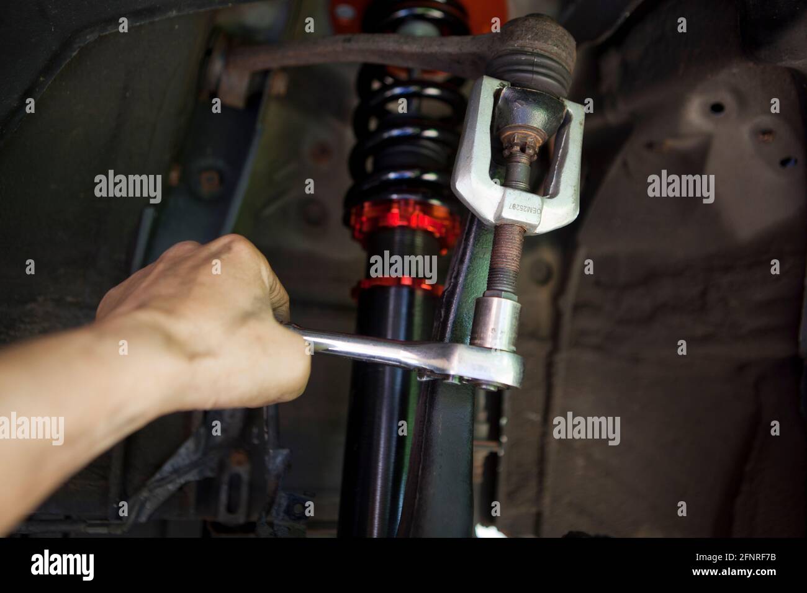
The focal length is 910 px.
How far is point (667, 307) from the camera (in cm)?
81.7
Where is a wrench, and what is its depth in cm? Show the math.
Position in the image: (424, 357)
Endpoints: (284, 324), (521, 373)
Span in pixels = sqrt((521 - 284)^2 + (373 - 324)^2) = 242 px
Physical span ≈ 13.3 cm
Depth = focal length * physical span / span in pixels = 910 * 13.3 / 242 = 50.0 cm
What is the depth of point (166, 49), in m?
0.610
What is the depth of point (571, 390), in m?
0.830
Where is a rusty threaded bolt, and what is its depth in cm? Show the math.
Position in the image: (516, 179)
Endpoints: (500, 289), (523, 126)
Span in pixels = sqrt((523 - 500)^2 + (289 - 126)^2) = 165 px
Physical span ≈ 9.3 cm
Depth = focal length * physical span / span in pixels = 910 * 9.3 / 165 = 51.3 cm
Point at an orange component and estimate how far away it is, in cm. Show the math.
Position in the image: (406, 219)
Endpoints: (350, 214), (459, 224)
Span in pixels = sqrt((459 - 350)^2 + (224 - 214)^2) = 109 px
Physical span ≈ 7.6 cm
Depth = focal length * physical span / span in pixels = 910 * 7.6 / 109 = 63.4 cm
